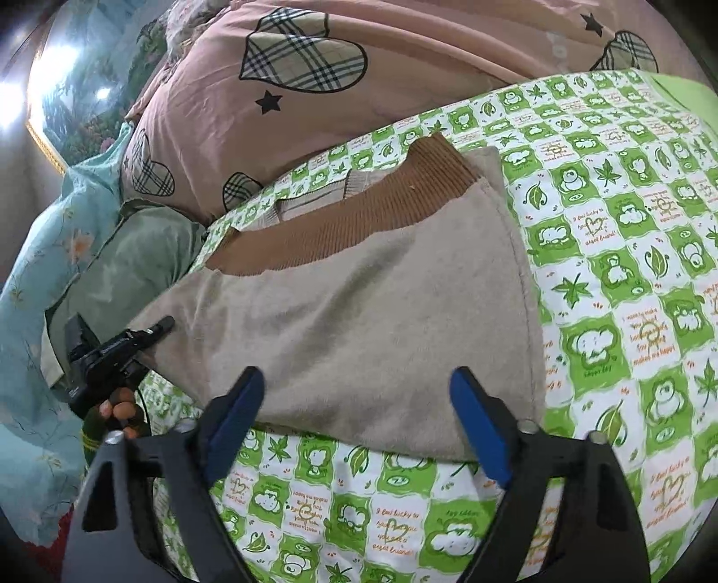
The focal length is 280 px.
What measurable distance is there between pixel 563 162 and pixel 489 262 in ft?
0.462

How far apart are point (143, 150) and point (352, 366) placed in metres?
0.701

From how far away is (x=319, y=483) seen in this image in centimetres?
16.5

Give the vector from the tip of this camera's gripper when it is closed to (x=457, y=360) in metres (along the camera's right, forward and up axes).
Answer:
(0.055, 0.015, 0.001)

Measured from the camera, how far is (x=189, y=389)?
0.253 m

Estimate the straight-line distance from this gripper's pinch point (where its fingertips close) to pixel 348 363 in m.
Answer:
0.055

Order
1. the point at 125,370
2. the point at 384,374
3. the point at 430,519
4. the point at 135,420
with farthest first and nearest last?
the point at 125,370
the point at 135,420
the point at 384,374
the point at 430,519

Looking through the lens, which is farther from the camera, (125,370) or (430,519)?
(125,370)

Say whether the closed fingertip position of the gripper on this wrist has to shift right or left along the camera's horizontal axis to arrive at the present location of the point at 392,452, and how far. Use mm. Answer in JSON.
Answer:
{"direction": "right", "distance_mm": 22}

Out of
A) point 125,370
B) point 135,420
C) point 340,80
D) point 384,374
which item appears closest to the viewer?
point 384,374

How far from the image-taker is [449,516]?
0.345 feet

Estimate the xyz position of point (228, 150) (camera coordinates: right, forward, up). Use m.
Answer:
(-0.239, 0.428, 0.275)

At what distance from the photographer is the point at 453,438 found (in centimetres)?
12.6

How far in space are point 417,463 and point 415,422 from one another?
2.7 cm

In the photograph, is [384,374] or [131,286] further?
[131,286]

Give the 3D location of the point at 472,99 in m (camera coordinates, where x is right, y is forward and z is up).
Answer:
(0.165, 0.293, 0.280)

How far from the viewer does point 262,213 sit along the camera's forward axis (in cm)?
46.6

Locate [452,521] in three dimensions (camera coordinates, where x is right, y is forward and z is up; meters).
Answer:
(0.051, 0.102, -0.118)

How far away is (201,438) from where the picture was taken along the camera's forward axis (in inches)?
2.64

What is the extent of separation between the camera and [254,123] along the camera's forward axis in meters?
0.385

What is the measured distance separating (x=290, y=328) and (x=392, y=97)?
0.362m

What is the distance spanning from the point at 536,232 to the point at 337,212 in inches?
8.00

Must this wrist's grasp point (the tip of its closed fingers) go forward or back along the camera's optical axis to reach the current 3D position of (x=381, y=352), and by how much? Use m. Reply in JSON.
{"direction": "forward", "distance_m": 0.046}

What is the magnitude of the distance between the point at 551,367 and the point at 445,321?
0.072 meters

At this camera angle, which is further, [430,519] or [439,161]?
[439,161]

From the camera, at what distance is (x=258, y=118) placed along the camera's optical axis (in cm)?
37.6

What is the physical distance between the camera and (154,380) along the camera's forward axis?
1.340 ft
